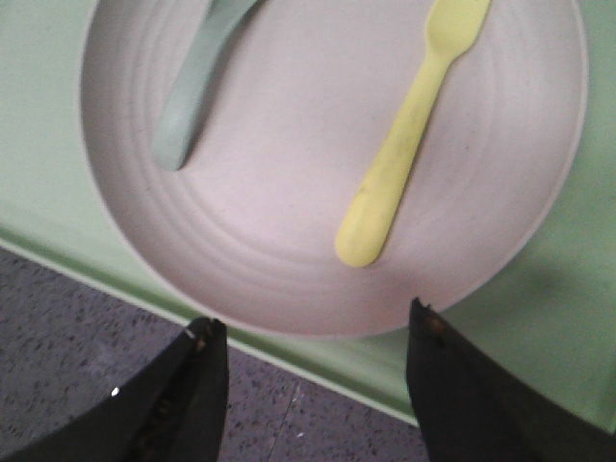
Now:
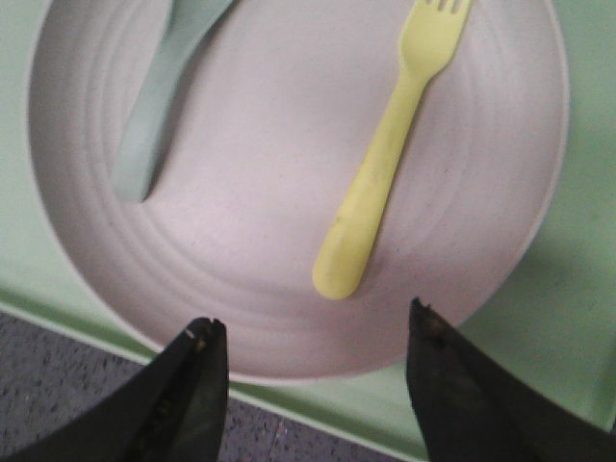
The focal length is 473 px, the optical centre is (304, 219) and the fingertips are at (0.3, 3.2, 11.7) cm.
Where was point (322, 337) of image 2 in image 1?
[342, 300]
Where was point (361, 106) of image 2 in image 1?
[388, 85]
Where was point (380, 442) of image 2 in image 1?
[396, 407]
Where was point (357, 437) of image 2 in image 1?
[373, 401]
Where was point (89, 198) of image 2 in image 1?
[130, 164]
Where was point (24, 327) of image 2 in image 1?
[63, 283]
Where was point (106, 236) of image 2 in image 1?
[144, 199]
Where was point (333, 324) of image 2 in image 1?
[353, 289]
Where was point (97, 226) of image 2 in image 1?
[136, 189]
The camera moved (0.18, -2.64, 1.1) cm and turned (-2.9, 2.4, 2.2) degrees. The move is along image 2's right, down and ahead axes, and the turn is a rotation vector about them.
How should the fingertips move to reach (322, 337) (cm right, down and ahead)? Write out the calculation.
In image 1: (342, 300)
Lens distortion: small
Corrected for the turn = (342, 300) rotated by (2.9, -2.4, -2.2) degrees = (325, 274)
Disparity in y = 274 - 337 = -63 px
Pixels from centre = 274 - 219 = 55 px
Depth = (focal length × move down - pixels from centre × move ahead) / disparity = (473 × (-2.64) - 55 × 1.1) / (-63) = (-1248.72 - 60.5) / (-63) = -1309.22 / (-63) = 20.8 cm
Right of the camera = (x - centre x) × depth / focal length = (322 - 304) × 20.8 / 473 = 0.8 cm
Down from the camera = (y - centre y) × depth / focal length = (337 - 219) × 20.8 / 473 = 5.2 cm
From the fingertips = (right, down, depth) - fingertips = (0.8, 5.2, 20.8) - (0.3, 3.2, 11.7) = (0.5, 2.0, 9.1) cm
Between the fingers? no
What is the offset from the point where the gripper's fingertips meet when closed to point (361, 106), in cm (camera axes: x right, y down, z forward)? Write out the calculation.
In image 1: (388, 85)
Lens distortion: small
Corrected for the turn = (388, 85) rotated by (2.9, -2.4, -2.2) degrees = (363, 57)
Disparity in y = 57 - 106 = -49 px
Pixels from centre = 57 - 219 = -162 px
Depth = (focal length × move down - pixels from centre × move ahead) / disparity = (473 × (-2.64) - (-162) × 1.1) / (-49) = (-1248.72 - (-178.2)) / (-49) = -1070.52 / (-49) = 21.8 cm
Right of the camera = (x - centre x) × depth / focal length = (361 - 304) × 21.8 / 473 = 2.6 cm
Down from the camera = (y - centre y) × depth / focal length = (106 - 219) × 21.8 / 473 = -5.2 cm
From the fingertips = (right, down, depth) - fingertips = (2.6, -5.2, 21.8) - (0.3, 3.2, 11.7) = (2.3, -8.4, 10.1) cm
Between the fingers? no
